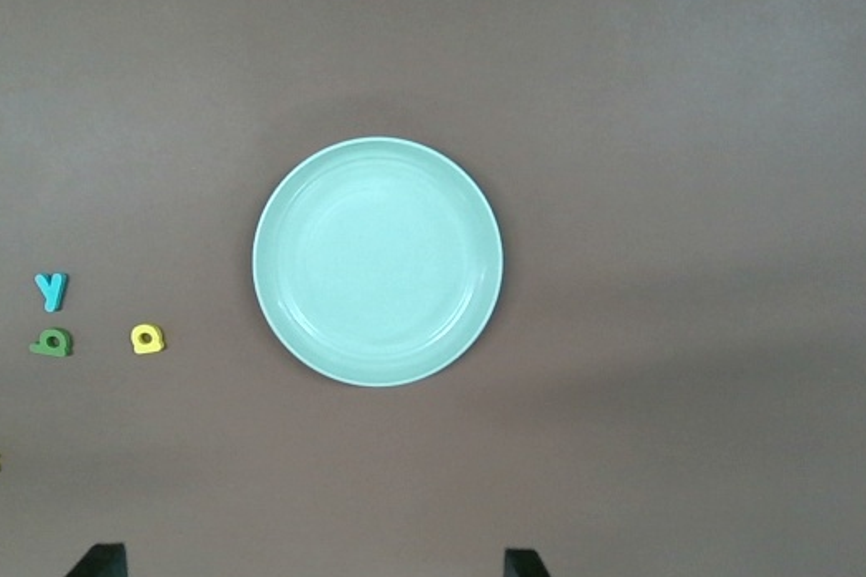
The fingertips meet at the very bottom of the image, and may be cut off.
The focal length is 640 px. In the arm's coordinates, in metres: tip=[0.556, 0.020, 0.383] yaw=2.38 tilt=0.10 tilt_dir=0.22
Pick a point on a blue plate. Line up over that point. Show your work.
Blue plate: pixel (376, 247)
Going straight down, the gripper lands at: (370, 311)
Error right in the image ~ 0.006 m
Error up in the image ~ 0.054 m
Image right, in the arm's axes = (cos(yaw), sin(yaw)) = (cos(2.38), sin(2.38)) = (-0.724, 0.690)
Image up, in the arm's axes = (-sin(yaw), cos(yaw)) = (-0.690, -0.724)
Move = error right * image right + error up * image up = 0.006 * (-0.724, 0.690) + 0.054 * (-0.690, -0.724) = (-0.042, -0.035) m
Goal = tip + move = (0.556, 0.020) + (-0.042, -0.035) = (0.514, -0.015) m
Distance to move = sqrt((-0.042)**2 + (-0.035)**2) = 0.055 m
Lined up already (within 0.02 m)? 0.055 >= 0.02, so no
